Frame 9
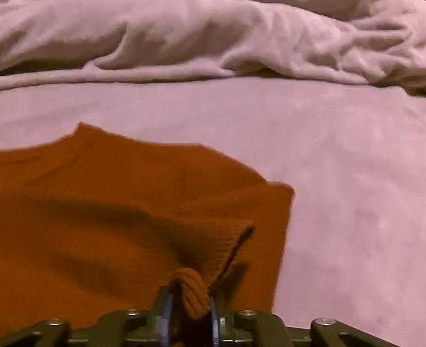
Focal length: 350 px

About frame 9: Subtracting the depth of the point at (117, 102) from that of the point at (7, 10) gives 8.7 centimeters.
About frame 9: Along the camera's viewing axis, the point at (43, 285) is 14.9 centimeters out.
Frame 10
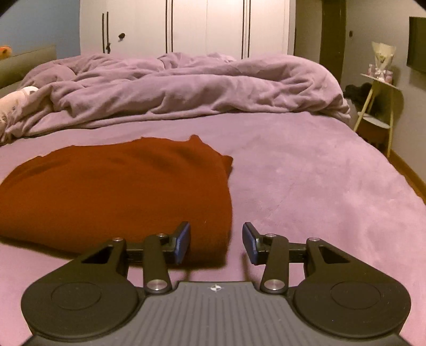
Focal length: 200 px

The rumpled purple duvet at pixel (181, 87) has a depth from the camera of 51.2 centimeters.
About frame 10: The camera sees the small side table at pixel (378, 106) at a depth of 156.9 centimeters.
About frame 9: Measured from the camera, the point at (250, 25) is 47.4 centimeters away.
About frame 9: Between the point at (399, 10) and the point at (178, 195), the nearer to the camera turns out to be the point at (178, 195).
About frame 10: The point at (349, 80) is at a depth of 218.1 centimeters.
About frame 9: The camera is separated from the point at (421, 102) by 49.0 centimeters.
